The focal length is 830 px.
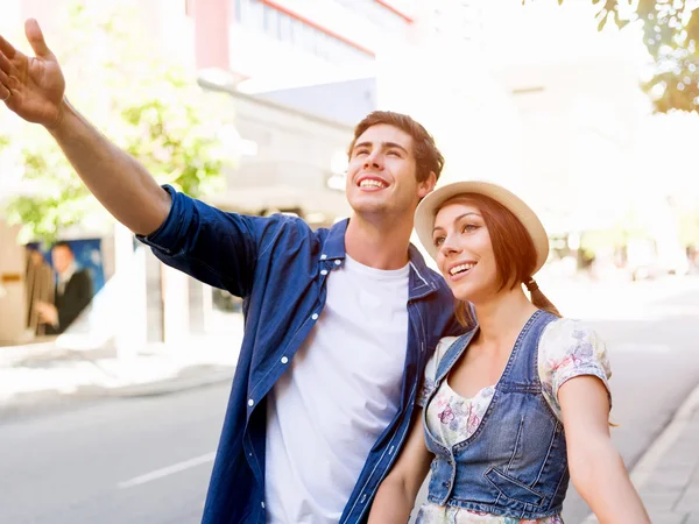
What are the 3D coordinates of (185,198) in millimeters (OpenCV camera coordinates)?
(-405, -157, 2066)

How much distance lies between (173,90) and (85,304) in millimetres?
7928

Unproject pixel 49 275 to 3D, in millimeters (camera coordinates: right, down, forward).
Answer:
(-7613, 340, 21172)

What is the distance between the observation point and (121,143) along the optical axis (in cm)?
1508

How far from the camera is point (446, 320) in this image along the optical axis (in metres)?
2.33

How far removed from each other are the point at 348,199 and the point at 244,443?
72cm

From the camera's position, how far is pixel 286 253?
88.9 inches

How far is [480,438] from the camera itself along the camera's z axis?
1840 millimetres

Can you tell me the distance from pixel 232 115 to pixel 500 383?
51.7 feet

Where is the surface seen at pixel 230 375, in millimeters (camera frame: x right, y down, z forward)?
(-2062, 1961, 14406)

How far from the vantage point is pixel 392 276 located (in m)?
2.35

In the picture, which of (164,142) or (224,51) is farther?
(224,51)

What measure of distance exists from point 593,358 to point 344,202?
82.5ft

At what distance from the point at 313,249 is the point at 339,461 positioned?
59 centimetres

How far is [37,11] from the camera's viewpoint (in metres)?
18.8

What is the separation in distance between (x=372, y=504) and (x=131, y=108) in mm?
14202

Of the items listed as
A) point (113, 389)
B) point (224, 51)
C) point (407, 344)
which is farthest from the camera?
point (224, 51)

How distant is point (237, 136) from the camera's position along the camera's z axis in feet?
71.8

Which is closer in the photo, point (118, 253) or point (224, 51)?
point (118, 253)

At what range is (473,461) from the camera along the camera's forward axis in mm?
1857

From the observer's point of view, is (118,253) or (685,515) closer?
(685,515)

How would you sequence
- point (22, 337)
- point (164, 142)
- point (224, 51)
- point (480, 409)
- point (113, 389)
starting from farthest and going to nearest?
point (224, 51)
point (22, 337)
point (164, 142)
point (113, 389)
point (480, 409)

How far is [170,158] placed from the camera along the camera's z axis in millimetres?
16000
